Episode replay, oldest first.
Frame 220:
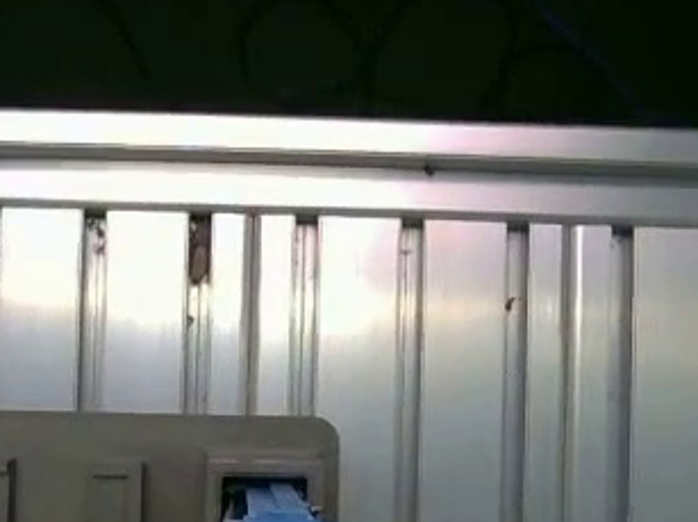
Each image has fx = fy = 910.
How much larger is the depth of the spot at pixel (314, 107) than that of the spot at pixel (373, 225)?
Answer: about 34.3 in
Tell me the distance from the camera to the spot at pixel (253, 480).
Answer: about 11.5 in
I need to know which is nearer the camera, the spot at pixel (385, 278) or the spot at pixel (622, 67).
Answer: the spot at pixel (385, 278)
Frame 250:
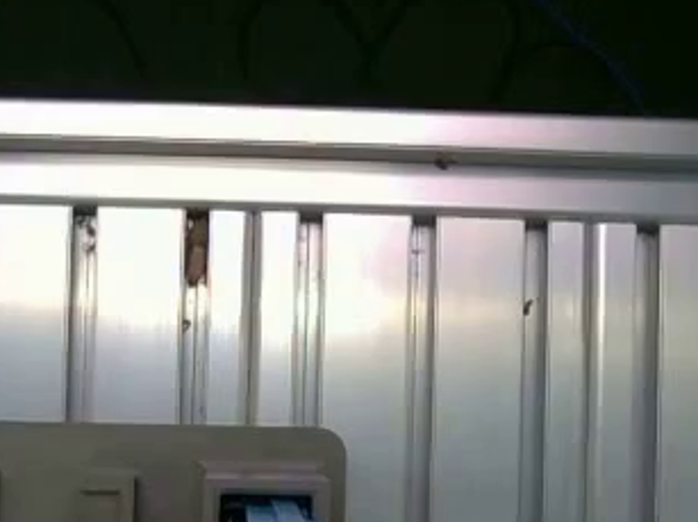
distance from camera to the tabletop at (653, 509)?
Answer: about 12.8 in
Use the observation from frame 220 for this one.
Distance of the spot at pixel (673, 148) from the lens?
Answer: about 14.3 in
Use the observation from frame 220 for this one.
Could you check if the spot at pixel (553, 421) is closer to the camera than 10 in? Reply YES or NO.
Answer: NO
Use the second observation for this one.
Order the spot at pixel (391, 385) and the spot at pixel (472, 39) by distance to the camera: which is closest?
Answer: the spot at pixel (391, 385)
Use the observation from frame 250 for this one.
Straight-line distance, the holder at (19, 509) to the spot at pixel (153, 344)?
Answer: about 2.9 in
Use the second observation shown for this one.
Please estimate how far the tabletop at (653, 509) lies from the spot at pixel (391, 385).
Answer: about 4.1 in
